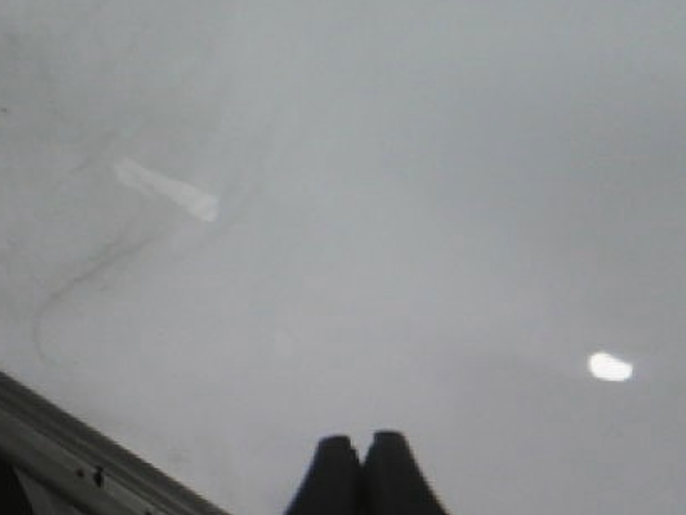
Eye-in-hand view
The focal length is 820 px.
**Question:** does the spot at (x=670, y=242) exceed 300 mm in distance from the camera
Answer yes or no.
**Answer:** no

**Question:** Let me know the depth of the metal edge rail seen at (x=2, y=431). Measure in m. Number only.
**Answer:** 0.231

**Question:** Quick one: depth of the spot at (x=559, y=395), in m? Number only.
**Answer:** 0.177

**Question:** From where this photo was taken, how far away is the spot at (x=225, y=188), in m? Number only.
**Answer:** 0.210

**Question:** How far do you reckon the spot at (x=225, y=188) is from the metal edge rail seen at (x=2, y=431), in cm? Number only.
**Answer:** 9.4

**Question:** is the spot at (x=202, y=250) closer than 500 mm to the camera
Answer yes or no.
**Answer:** yes

